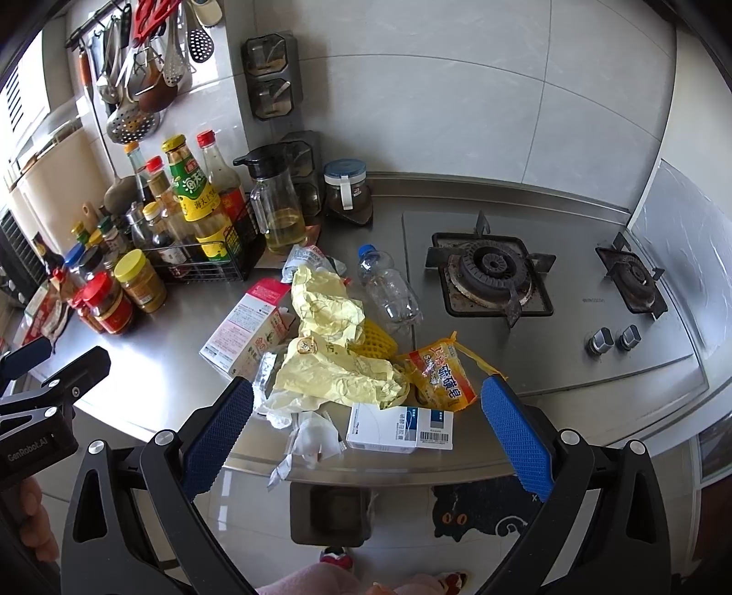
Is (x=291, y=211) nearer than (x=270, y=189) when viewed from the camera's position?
No

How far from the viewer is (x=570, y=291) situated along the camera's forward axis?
416 mm

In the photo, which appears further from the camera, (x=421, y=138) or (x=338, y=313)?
(x=421, y=138)

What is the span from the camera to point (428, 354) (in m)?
0.321

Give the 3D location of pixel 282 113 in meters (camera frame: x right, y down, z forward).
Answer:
(-0.153, -0.343, 0.417)

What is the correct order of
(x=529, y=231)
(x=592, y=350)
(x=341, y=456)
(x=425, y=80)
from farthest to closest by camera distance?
(x=529, y=231) > (x=425, y=80) > (x=592, y=350) > (x=341, y=456)

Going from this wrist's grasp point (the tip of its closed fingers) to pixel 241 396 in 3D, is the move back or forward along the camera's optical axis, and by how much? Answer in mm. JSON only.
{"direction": "back", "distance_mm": 31}

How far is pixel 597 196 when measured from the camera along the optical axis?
56.4 cm

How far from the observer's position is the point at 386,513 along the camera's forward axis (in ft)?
2.704

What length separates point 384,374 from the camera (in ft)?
0.934

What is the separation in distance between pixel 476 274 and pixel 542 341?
0.489 feet

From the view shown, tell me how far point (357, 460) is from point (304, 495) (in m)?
0.556

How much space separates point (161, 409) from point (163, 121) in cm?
51.6

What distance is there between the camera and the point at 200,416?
0.077 metres

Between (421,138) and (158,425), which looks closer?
(158,425)

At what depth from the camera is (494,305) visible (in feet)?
1.320

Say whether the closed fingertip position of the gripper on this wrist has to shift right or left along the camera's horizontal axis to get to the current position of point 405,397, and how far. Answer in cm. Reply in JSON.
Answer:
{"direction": "right", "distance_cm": 4.0}

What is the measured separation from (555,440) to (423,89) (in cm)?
60.1

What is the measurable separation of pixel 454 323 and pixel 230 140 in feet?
1.629

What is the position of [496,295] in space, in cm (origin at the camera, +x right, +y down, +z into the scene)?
(20.5, -0.8, 40.6)

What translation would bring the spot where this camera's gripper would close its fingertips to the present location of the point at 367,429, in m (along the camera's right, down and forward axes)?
(0.001, 0.094, 0.137)

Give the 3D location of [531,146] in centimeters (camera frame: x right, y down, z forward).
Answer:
(38.9, -36.2, 50.2)

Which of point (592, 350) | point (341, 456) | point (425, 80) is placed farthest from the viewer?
point (425, 80)

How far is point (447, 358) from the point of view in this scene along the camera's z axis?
0.991 ft

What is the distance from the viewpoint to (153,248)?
1.298 feet

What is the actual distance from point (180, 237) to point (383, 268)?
349 millimetres

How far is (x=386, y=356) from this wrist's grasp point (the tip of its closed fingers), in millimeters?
214
